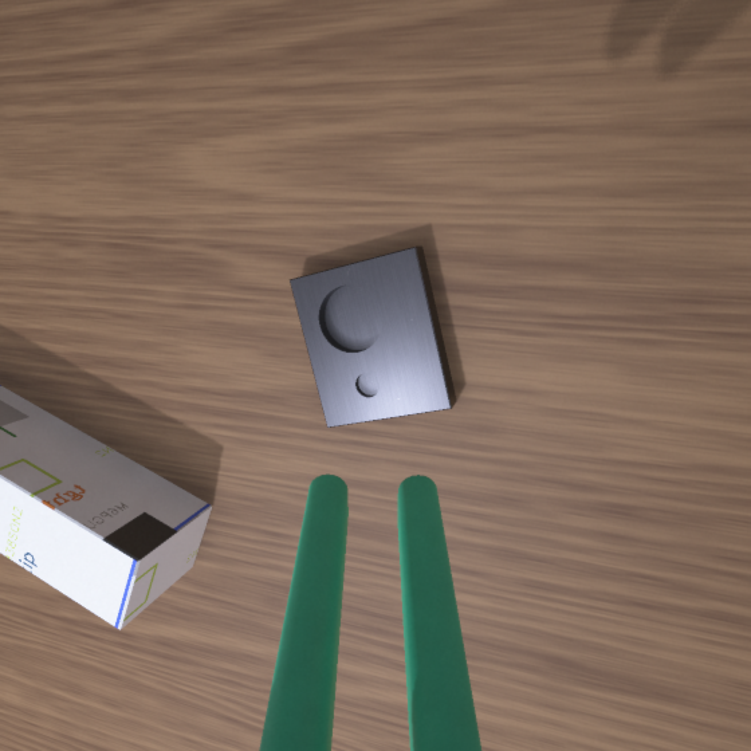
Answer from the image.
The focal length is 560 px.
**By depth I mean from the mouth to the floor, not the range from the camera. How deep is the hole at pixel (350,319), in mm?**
6 mm

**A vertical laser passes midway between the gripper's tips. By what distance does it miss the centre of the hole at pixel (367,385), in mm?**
43 mm

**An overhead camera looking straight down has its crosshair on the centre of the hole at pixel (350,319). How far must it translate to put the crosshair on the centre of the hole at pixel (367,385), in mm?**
28 mm

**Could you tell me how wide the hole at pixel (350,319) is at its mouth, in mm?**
27 mm

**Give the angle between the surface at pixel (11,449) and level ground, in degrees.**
90 deg

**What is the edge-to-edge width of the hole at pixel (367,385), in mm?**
10 mm

